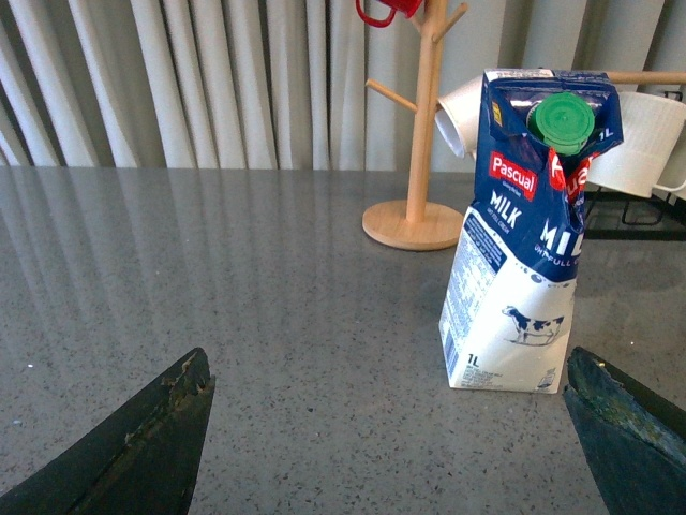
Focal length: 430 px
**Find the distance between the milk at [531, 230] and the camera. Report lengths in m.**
0.226

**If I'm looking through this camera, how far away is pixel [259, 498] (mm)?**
228

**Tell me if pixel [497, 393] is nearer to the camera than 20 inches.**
yes

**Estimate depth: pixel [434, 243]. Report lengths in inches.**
18.5

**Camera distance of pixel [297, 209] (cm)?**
57.2

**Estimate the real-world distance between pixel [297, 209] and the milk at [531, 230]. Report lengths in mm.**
385

